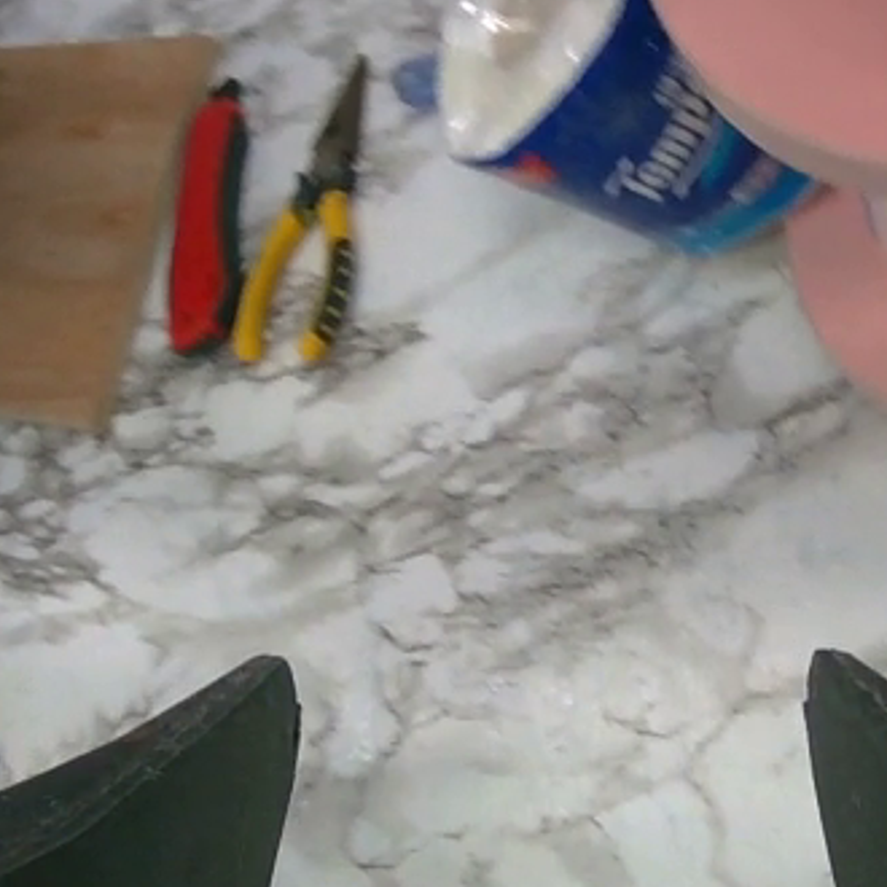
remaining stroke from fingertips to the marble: 8 inches
